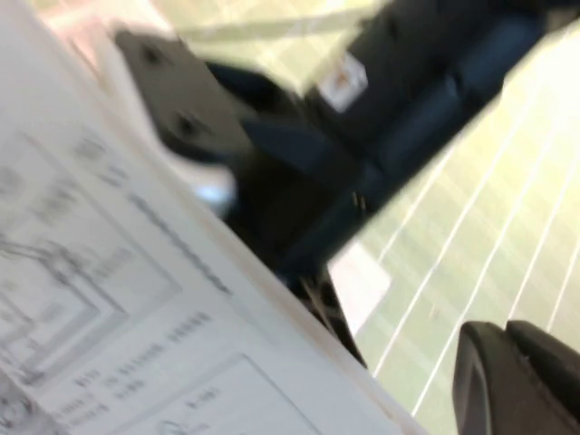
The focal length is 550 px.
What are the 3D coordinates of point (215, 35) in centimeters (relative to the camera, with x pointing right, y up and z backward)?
(-5.5, 14.5, -42.4)

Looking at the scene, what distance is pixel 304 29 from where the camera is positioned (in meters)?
0.475

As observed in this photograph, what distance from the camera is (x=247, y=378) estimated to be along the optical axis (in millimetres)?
102

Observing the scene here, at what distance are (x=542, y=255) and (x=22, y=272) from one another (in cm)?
51.3

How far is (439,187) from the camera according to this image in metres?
0.480

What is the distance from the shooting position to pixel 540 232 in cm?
53.1

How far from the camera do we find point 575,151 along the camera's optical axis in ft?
2.002

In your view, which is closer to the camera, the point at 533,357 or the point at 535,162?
the point at 533,357

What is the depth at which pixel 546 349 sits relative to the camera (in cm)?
9.6

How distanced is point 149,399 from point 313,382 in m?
0.031

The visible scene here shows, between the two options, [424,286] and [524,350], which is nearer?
[524,350]

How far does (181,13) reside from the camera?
1.362ft

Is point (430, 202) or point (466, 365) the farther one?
point (430, 202)

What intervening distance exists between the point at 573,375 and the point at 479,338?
17 millimetres

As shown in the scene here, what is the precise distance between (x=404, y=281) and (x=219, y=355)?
343 millimetres

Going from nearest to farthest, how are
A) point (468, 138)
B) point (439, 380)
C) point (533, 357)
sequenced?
point (533, 357), point (439, 380), point (468, 138)

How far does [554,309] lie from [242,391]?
1.554 feet

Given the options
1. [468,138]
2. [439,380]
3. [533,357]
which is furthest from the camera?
[468,138]

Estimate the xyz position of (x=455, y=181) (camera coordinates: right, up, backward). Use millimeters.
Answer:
(152, 38, -493)

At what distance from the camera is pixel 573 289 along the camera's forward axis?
52.5 centimetres

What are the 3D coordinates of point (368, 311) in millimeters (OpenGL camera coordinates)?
(60, -64, -401)

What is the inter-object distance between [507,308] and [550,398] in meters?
0.421

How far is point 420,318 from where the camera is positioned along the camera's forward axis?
1.381 ft
